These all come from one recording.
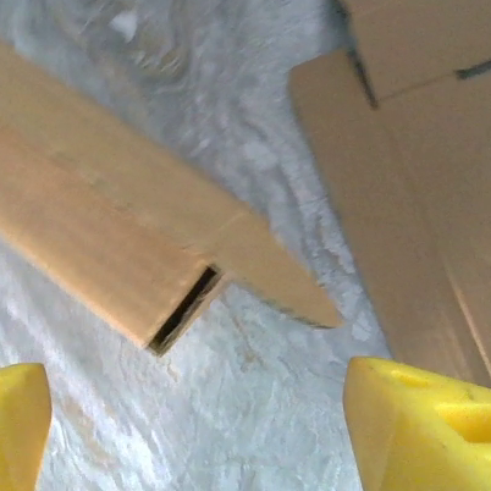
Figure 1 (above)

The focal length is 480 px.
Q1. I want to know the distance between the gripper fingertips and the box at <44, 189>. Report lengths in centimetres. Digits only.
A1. 8.1

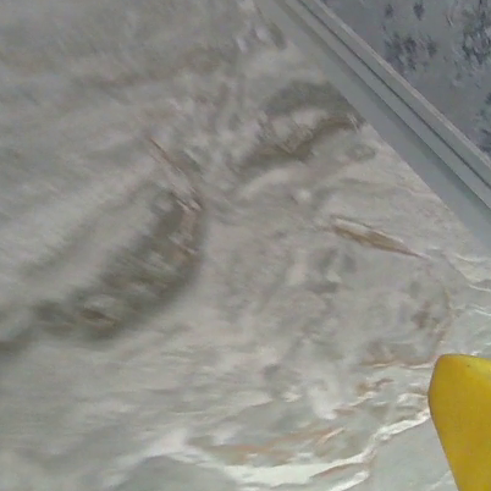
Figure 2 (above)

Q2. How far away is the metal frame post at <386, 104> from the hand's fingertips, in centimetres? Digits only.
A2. 33.3

